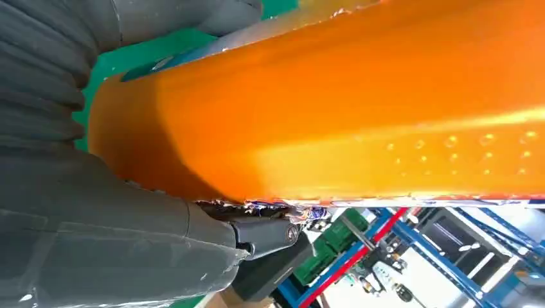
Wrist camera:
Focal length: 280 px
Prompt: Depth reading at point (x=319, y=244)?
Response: 243 cm.

